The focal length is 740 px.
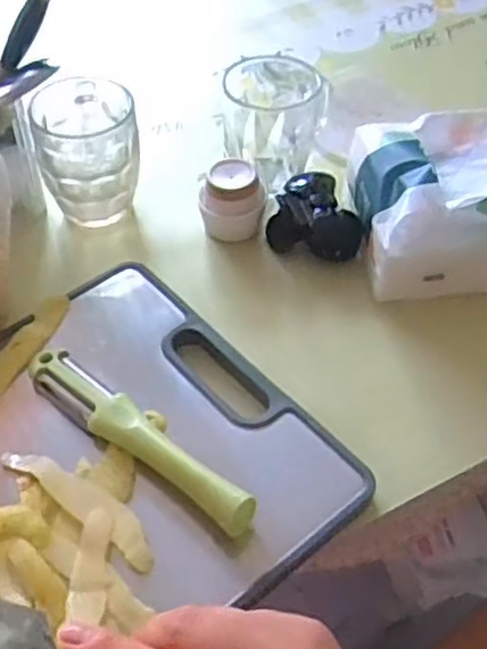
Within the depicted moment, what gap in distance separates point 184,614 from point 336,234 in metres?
0.34

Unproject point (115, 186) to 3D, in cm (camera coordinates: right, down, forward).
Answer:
(-9.7, -10.4, 55.7)

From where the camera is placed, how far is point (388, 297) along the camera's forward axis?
52.4 centimetres

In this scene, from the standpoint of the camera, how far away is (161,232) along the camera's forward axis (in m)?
0.59

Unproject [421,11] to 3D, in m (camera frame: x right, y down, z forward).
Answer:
(0.187, -0.330, 0.803)

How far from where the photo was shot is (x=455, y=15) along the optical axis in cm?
79.9

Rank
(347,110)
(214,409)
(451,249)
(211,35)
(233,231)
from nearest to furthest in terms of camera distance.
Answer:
(214,409) < (451,249) < (233,231) < (347,110) < (211,35)

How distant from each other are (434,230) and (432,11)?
40.9 centimetres

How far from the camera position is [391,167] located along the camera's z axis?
0.53 m

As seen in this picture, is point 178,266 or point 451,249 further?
point 178,266

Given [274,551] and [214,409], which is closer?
[274,551]

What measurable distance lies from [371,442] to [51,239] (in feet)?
0.96

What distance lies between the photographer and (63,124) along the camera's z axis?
57.5cm

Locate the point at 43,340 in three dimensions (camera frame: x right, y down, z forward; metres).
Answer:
(-0.134, 0.011, 0.490)

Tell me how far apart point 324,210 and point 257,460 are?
20.9 centimetres

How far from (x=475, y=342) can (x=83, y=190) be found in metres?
0.31

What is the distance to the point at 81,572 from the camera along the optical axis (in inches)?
15.04

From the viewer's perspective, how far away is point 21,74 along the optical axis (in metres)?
0.52

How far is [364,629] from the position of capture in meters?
0.78

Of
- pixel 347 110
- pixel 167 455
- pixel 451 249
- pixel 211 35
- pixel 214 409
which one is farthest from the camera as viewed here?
pixel 211 35

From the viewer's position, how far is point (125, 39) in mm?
787

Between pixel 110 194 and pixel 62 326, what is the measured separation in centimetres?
11.9

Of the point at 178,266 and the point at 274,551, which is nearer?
the point at 274,551
